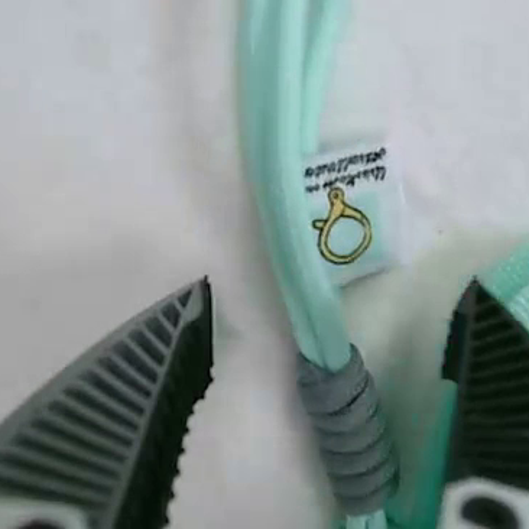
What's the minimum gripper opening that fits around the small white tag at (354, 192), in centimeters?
roughly 2.1 centimeters
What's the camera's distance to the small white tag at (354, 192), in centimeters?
14.6 centimeters.
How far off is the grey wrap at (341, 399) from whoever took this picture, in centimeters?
The grey wrap at (341, 399) sits about 14.3 centimeters away.
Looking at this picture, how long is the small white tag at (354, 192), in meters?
About 0.030 meters, I think.
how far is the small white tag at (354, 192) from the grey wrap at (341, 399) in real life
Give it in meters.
0.045 meters or so.
